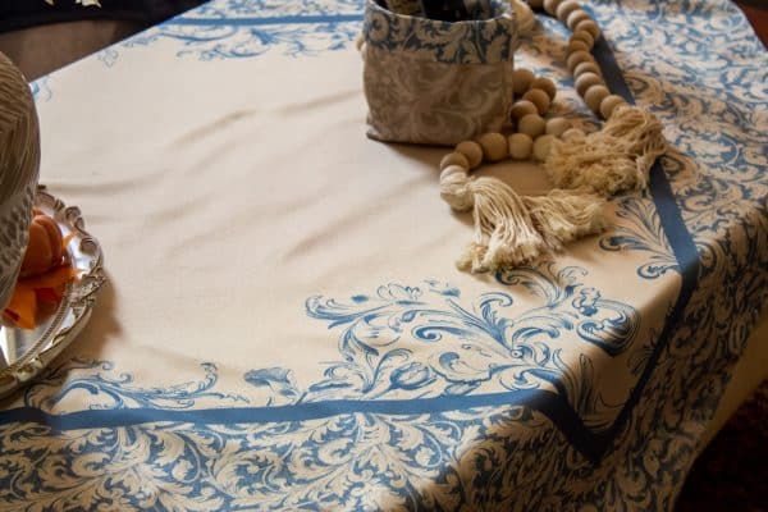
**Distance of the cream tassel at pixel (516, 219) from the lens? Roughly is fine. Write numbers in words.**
One hundred three centimetres

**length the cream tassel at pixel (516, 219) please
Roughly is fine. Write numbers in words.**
Twelve centimetres

